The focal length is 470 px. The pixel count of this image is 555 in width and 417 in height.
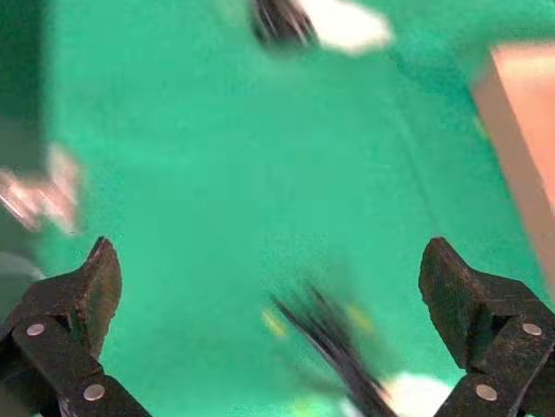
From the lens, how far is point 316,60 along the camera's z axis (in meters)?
0.50

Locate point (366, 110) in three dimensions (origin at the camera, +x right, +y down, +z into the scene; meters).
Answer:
(0.087, -0.097, 0.476)

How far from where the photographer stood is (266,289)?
14.58 inches

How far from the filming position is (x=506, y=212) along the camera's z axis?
434 millimetres

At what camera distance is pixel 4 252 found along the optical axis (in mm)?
357

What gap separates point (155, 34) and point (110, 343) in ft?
1.07

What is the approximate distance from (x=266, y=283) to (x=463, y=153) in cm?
23.6

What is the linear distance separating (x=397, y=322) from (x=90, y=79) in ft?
1.20

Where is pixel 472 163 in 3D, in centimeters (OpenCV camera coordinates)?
(18.3, -4.3, 45.7)

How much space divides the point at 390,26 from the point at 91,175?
1.216 feet

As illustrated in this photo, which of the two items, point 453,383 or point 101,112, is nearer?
point 453,383

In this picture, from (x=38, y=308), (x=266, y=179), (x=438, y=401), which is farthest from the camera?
(x=266, y=179)

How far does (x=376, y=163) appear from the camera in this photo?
44.4cm

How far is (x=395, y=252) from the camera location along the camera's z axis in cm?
40.0

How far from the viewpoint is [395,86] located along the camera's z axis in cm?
49.7

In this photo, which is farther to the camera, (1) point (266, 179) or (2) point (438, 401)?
(1) point (266, 179)

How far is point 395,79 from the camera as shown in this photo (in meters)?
0.50

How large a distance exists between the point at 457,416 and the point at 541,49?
0.53m

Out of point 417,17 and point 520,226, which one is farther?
point 417,17

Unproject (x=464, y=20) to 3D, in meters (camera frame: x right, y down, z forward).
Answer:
(0.218, -0.220, 0.570)

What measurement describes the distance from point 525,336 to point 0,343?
108 millimetres

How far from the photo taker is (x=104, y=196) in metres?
0.39

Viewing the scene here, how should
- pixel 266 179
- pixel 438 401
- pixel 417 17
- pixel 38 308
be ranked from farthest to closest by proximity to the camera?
pixel 417 17, pixel 266 179, pixel 438 401, pixel 38 308
